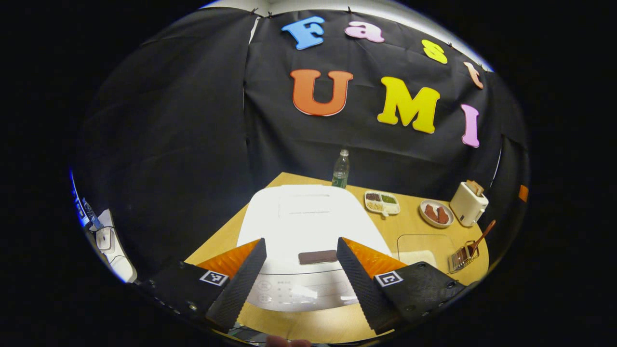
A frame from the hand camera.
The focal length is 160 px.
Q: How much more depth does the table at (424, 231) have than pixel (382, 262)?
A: That's about 27.9 centimeters.
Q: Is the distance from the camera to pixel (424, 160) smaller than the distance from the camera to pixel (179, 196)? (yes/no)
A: No.
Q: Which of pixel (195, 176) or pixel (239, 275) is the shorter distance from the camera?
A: Pixel (239, 275), I think.
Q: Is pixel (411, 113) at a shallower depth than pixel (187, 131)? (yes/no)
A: No.
